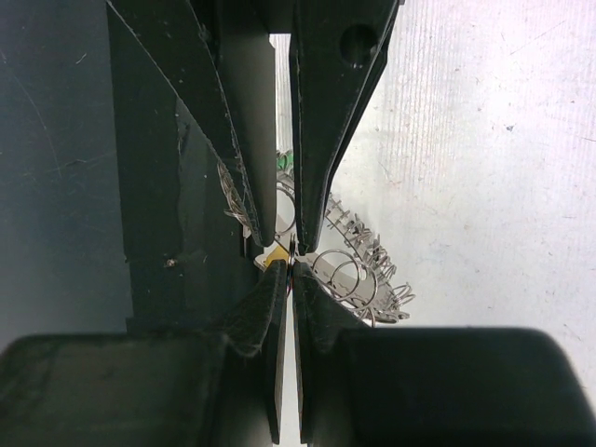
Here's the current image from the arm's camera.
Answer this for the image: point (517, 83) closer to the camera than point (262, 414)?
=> no
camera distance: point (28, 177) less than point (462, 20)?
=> no
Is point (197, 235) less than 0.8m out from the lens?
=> yes
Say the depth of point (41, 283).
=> roughly 0.428m
